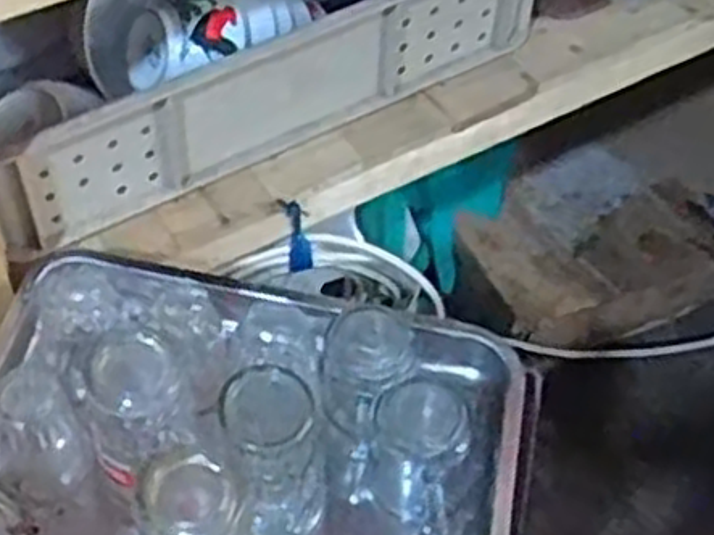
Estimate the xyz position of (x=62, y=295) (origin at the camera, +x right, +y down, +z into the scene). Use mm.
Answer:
(-211, 20, 736)

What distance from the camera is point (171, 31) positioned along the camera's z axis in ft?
2.94

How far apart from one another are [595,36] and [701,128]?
631 millimetres

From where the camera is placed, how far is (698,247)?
1593 mm

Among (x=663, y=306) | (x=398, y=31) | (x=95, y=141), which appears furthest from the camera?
(x=663, y=306)

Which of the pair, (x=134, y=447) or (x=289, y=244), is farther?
(x=289, y=244)

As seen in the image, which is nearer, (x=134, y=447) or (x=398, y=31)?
(x=134, y=447)

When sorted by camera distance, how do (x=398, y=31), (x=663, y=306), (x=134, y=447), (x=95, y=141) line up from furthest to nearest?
(x=663, y=306), (x=398, y=31), (x=95, y=141), (x=134, y=447)

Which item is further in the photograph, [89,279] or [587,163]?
[587,163]

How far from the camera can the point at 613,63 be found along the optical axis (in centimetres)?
114.6

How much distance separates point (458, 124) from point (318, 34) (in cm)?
19.5

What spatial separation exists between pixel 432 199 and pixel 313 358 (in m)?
0.79

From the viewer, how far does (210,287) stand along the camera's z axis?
2.648ft

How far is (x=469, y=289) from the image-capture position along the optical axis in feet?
4.91

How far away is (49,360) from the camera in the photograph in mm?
759

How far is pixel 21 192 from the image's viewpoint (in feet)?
2.70

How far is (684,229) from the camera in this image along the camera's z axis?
160.5 cm

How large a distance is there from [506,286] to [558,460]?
27.8cm

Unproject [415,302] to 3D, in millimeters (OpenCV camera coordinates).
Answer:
(54, 33, 1062)

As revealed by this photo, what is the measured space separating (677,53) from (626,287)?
0.46 m

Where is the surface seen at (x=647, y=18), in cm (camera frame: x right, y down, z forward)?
(29.9, -26.2, 113.3)

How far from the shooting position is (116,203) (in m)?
0.91

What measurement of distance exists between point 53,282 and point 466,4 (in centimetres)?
48.5
